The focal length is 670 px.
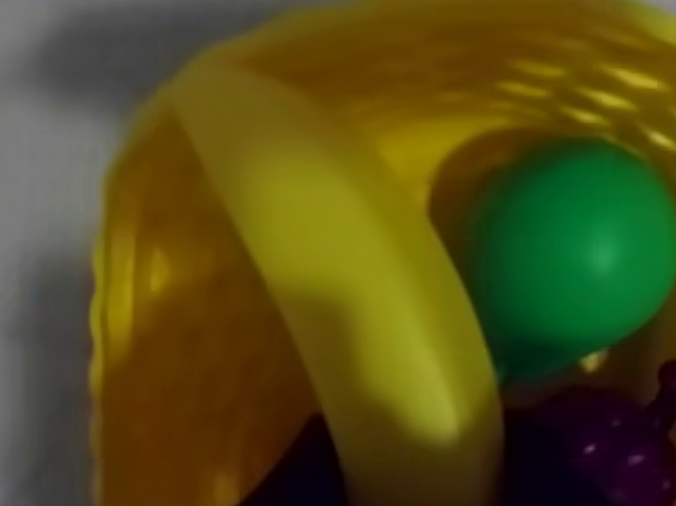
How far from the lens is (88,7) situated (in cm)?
26.4

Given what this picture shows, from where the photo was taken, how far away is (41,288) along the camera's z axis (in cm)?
27.9

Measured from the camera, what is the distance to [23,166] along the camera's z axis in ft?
0.904

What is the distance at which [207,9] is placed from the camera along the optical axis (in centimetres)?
25.3

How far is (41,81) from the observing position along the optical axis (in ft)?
0.888

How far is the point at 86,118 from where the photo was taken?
26.8cm
